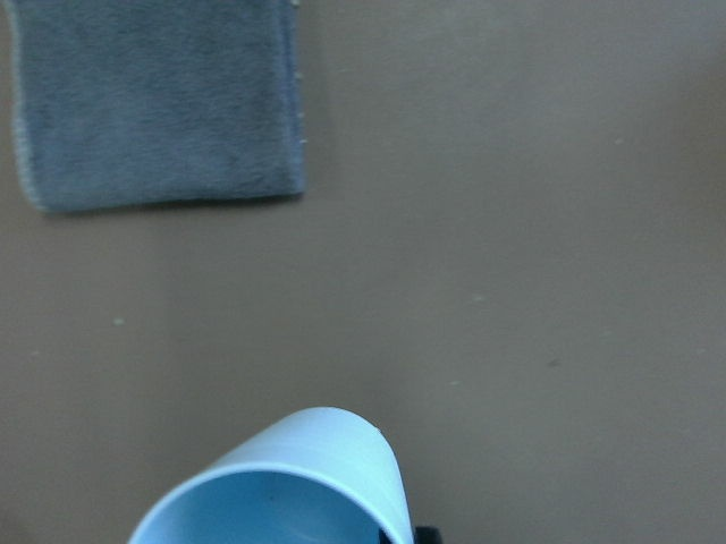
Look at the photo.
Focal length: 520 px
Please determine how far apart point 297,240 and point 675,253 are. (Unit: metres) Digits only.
0.167
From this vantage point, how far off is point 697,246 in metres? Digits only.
0.228
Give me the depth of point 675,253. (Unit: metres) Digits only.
0.229
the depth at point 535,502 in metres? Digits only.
0.237
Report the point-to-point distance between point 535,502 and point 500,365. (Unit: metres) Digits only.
0.065
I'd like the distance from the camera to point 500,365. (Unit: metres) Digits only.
0.236
